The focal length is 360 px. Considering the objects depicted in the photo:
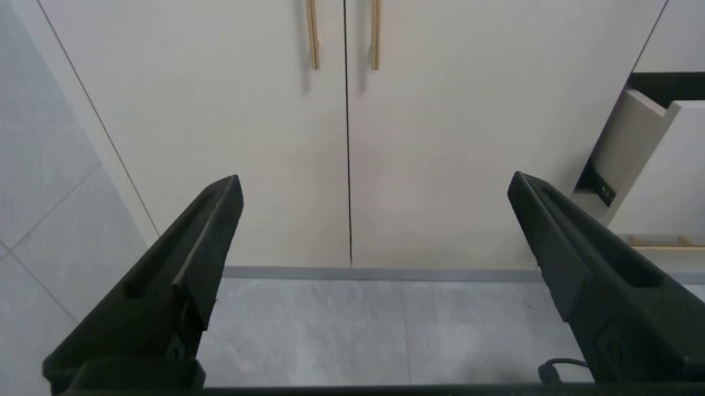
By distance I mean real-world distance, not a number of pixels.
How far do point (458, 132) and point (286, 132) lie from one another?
0.247 metres

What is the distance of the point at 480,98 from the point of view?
1.575 ft

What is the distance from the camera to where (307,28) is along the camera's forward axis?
0.404 m

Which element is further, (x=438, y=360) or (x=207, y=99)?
(x=438, y=360)

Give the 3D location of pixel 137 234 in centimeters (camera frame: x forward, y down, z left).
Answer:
(65.8, 5.8, 39.2)

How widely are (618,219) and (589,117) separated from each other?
147 mm

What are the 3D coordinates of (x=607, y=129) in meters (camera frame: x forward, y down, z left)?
(0.518, -0.107, -0.371)

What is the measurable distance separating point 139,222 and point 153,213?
4.0 centimetres

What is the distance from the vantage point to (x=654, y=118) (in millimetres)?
432

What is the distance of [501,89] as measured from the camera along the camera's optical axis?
47.1 cm

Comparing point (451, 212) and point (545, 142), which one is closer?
point (545, 142)

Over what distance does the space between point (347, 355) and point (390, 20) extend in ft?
1.952

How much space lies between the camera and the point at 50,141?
47.4 cm

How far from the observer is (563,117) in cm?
49.4

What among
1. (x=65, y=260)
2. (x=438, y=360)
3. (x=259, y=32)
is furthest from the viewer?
(x=438, y=360)

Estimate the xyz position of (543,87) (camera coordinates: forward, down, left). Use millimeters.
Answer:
(466, -151, -250)

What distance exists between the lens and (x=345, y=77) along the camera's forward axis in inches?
18.42

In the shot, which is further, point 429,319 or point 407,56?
point 429,319

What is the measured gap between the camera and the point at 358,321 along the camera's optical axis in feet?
2.514

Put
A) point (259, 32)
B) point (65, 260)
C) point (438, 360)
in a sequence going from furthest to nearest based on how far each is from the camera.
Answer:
point (438, 360)
point (65, 260)
point (259, 32)

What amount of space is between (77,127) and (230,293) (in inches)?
18.04

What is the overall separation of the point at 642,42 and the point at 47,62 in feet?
2.427

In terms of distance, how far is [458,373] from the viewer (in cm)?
67.6
